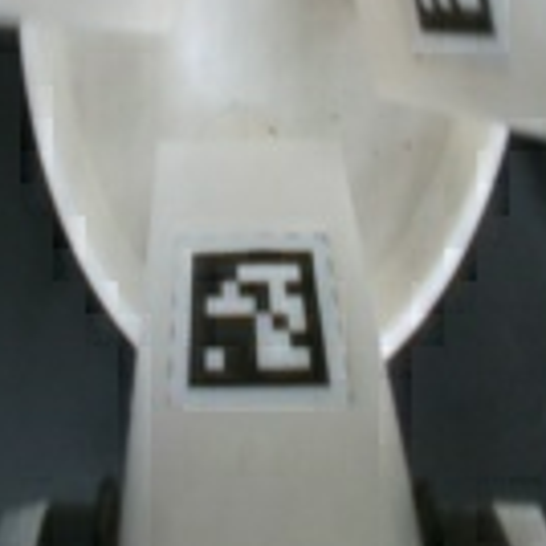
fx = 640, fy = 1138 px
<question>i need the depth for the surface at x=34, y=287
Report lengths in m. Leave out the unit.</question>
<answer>0.17</answer>
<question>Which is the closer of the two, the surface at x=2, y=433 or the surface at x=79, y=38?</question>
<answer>surface at x=79, y=38</answer>
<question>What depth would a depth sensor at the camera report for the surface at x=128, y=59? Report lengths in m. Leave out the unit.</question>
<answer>0.15</answer>
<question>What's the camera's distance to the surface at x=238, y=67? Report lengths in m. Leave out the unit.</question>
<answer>0.16</answer>
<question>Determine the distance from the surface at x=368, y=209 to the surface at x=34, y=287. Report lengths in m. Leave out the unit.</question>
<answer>0.09</answer>
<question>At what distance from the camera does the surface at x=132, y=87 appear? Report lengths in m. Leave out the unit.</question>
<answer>0.15</answer>
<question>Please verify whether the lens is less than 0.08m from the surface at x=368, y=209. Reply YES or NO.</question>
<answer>NO</answer>
